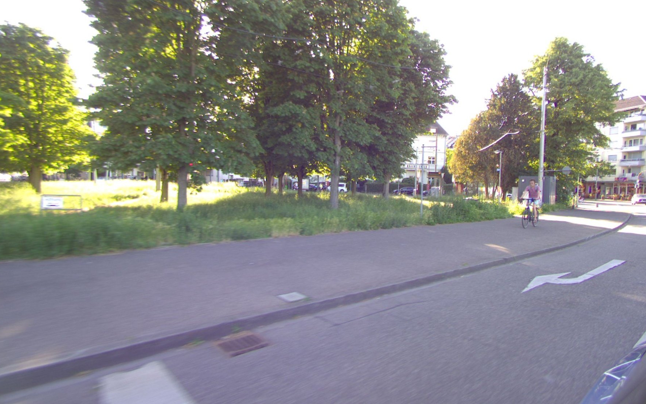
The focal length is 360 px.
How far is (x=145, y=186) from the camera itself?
37.7 m

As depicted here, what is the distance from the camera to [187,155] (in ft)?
45.8

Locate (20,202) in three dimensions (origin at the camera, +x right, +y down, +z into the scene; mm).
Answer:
(-14283, 40, 17153)

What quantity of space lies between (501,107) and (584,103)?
6.20 m

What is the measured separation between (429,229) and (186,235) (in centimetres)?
755

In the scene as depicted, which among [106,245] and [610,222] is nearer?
[106,245]

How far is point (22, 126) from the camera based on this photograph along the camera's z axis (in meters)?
18.3

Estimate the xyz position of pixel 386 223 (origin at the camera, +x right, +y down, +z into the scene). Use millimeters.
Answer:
(2092, 688, 11988)

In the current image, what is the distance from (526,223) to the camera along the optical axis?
14.9m

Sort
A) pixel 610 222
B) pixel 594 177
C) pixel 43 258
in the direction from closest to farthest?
pixel 43 258, pixel 610 222, pixel 594 177

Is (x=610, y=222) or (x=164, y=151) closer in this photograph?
(x=164, y=151)

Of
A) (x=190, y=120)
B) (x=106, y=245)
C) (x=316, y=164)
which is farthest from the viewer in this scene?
(x=316, y=164)

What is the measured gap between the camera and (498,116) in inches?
1318

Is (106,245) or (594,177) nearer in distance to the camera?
(106,245)

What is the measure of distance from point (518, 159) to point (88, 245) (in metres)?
33.5

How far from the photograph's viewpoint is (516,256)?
8.43 metres

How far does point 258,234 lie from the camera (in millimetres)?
9462

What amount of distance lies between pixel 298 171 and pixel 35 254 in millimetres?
27271

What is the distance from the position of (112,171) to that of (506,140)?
31508 millimetres

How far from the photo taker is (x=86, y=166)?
45.6 ft

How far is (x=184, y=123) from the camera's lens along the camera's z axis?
46.7 ft

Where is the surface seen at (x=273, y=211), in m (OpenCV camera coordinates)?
(-2.15, 0.38, 15.62)

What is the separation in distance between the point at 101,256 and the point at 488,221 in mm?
14022
